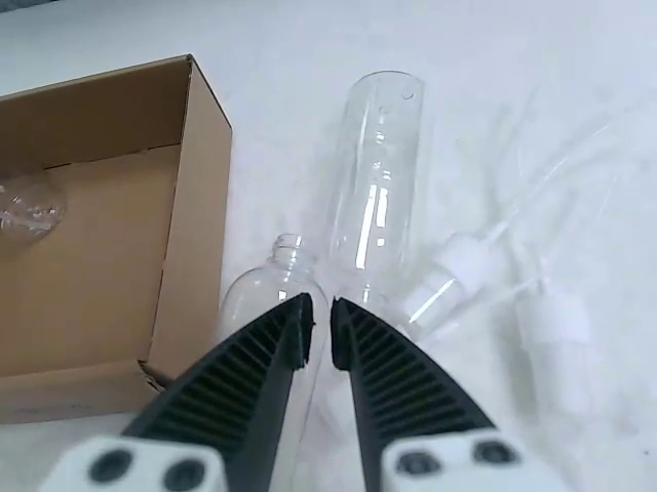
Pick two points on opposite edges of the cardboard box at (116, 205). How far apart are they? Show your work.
Actual size: about 16.4 cm
Endpoints: (116, 71), (116, 411)
Apparent size = 411 - 71 = 340 px
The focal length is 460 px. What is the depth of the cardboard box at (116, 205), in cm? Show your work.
Depth = focal length * actual size / apparent size = 460 * 16.4 / 340 = 22.2 cm
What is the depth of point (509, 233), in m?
0.214
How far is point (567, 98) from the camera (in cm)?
25.1
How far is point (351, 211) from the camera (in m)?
0.233
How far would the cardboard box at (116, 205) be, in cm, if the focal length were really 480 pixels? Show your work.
Depth = focal length * actual size / apparent size = 480 * 16.4 / 340 = 23.2 cm
